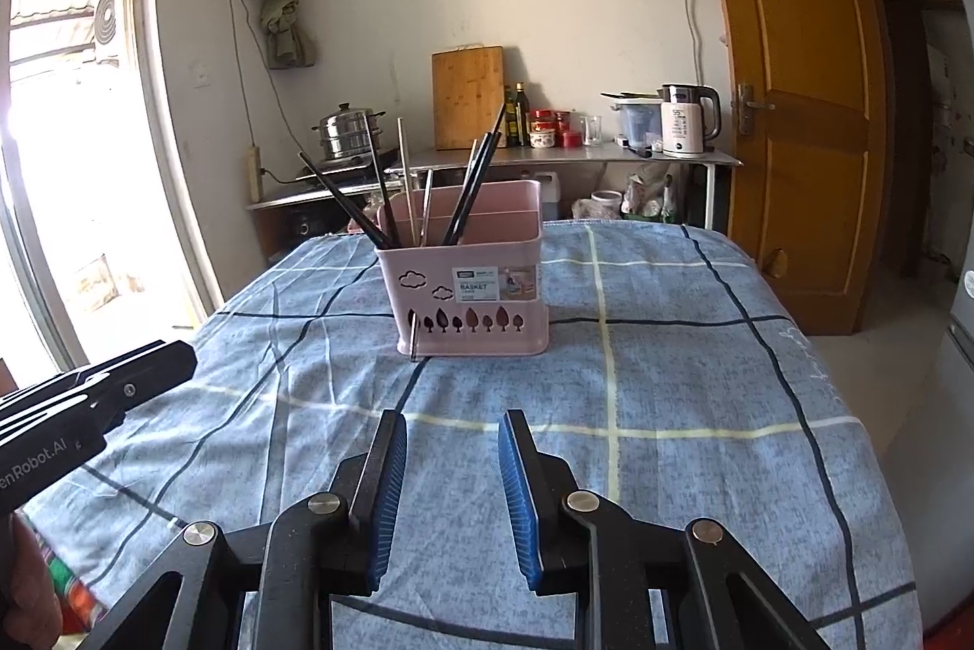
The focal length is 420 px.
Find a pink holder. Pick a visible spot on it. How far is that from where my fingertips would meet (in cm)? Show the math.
Where the fingertips would meet: pixel (452, 434), depth ≈ 12.9 cm
Pink holder: pixel (476, 293), depth ≈ 36.4 cm
Forward = object depth − fingertip depth = 36.4 − 12.9 = 23.5 cm
Right of the fingertips ≈ 2.3 cm
Down from the fingertips ≈ -5.8 cm
Distance = √(forward² + right² + down²) = √(23.5² + 2.3² + (-5.8)²) = 24.3 cm
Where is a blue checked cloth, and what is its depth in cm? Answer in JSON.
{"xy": [687, 407], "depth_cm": 27.7}
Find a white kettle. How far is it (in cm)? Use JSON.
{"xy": [687, 131], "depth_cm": 104.1}
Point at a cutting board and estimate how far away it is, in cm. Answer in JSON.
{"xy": [469, 79], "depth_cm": 150.7}
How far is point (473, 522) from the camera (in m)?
0.233
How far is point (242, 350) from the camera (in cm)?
45.6
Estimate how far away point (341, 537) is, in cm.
7.2
